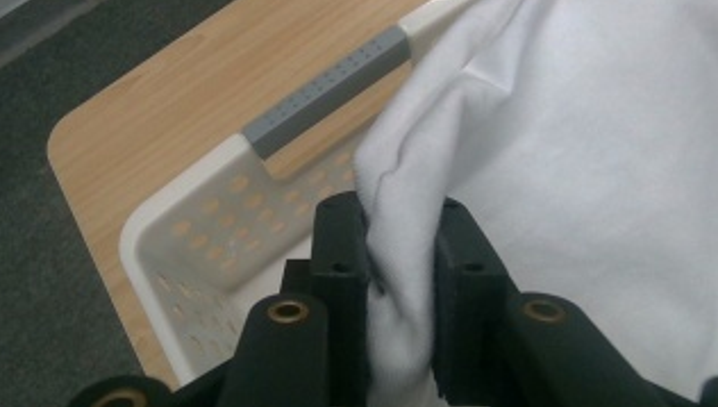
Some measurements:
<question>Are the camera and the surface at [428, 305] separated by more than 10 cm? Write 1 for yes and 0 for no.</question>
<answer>0</answer>
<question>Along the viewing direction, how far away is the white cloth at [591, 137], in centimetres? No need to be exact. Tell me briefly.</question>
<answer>Close to 10 cm.</answer>
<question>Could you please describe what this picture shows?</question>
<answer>A black gripper is pinching a piece of white fabric above a white plastic basket with a grey handle, which sits on a light wooden table.</answer>
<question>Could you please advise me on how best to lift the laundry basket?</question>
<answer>Hold it by its handles.</answer>
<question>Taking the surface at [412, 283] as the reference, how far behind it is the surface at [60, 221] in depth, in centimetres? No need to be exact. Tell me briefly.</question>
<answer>It's 93 cm farther away.</answer>
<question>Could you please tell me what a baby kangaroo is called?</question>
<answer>A joey</answer>
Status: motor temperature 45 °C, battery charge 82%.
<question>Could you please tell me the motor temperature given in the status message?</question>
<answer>45 °C</answer>
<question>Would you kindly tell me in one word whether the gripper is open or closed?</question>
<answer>Closed</answer>
